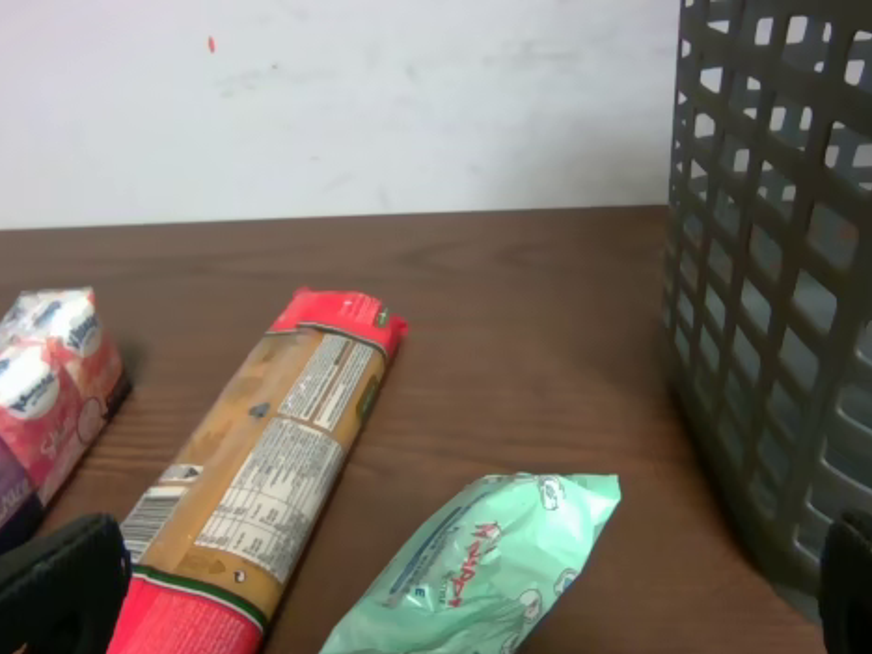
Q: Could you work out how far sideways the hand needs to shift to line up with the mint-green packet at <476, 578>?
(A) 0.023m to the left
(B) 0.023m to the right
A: B
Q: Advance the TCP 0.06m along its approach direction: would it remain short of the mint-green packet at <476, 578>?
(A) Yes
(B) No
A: A
